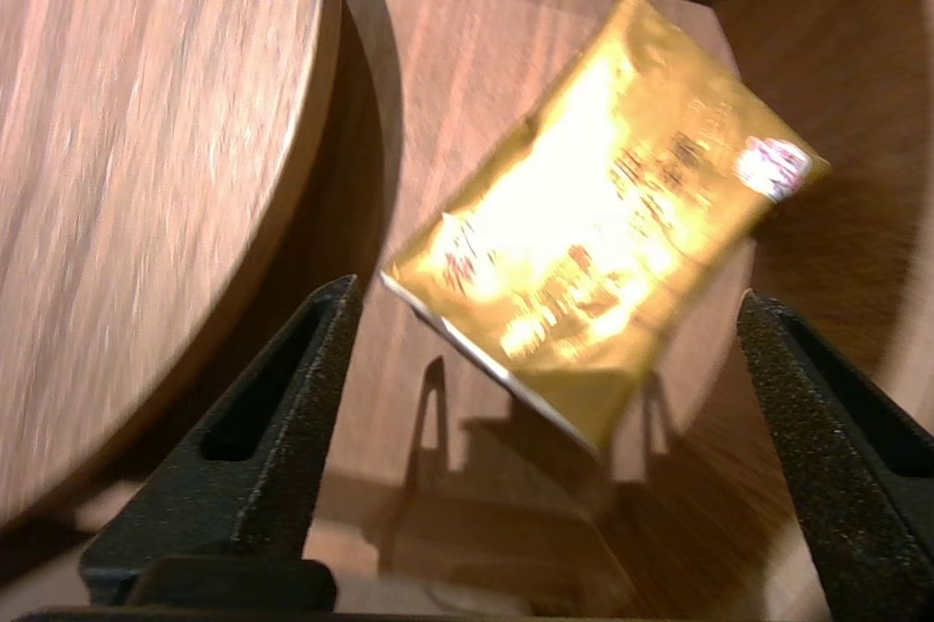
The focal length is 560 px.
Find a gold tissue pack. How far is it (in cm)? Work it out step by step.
Position in the image: (558, 266)
Opposite edges: (484, 368), (731, 74)
Size in the image = √((731 − 484)² + (368 − 74)²) = 384 px
Physical size ≈ 13.1 cm
Depth = focal length × physical size ÷ size in the image = 560 × 13.1 ÷ 384 = 19.1 cm
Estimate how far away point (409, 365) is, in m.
0.249
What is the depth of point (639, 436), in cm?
25.0
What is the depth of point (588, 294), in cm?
18.2
